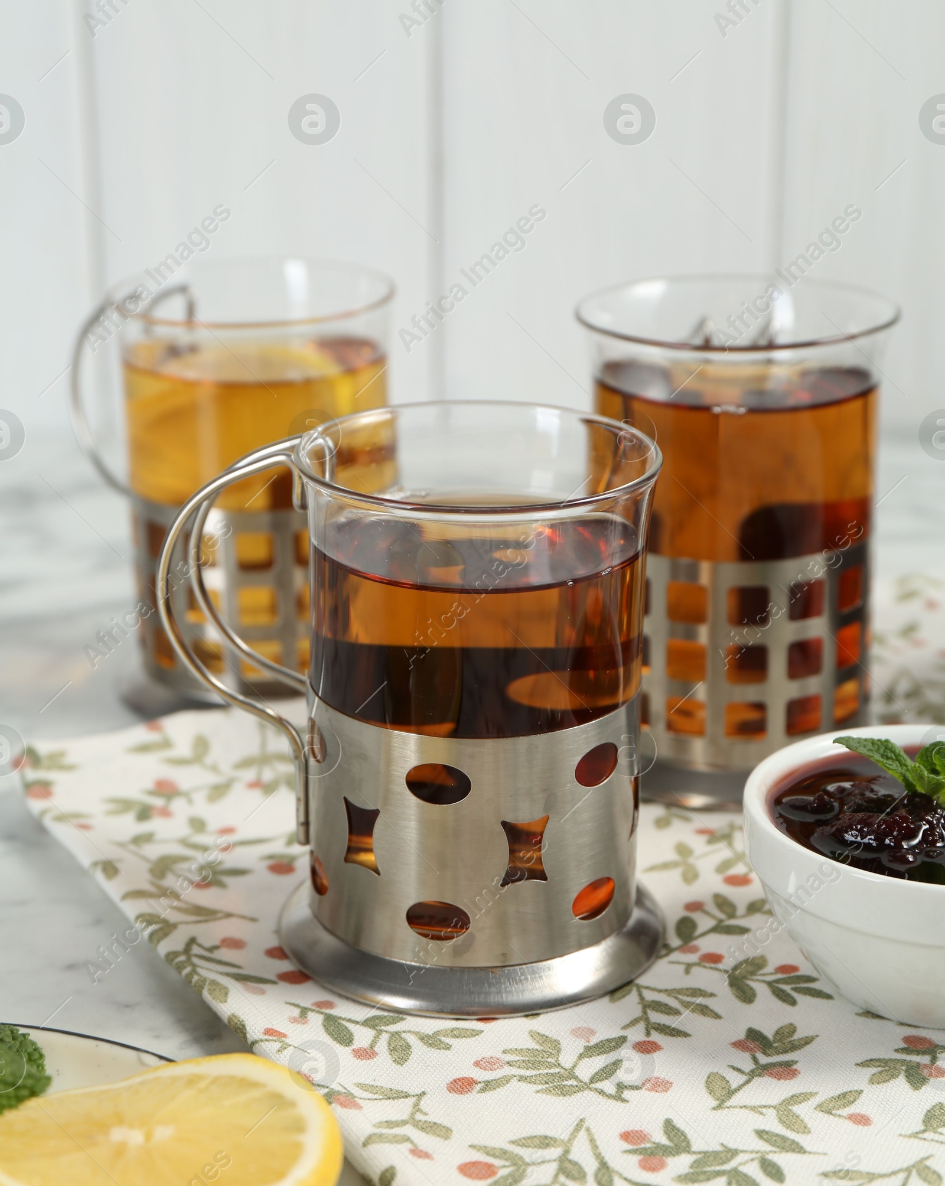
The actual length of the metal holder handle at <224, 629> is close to 8.0 centimetres.
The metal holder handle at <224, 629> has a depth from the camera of 48.0 centimetres.
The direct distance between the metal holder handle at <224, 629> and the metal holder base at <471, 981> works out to 9.3 centimetres.
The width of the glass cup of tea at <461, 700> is 8.9 centimetres.
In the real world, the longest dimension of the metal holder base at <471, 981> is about 7.5 centimetres.
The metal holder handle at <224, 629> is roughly 3.9 centimetres across.
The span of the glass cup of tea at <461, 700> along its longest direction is 12.6 centimetres.
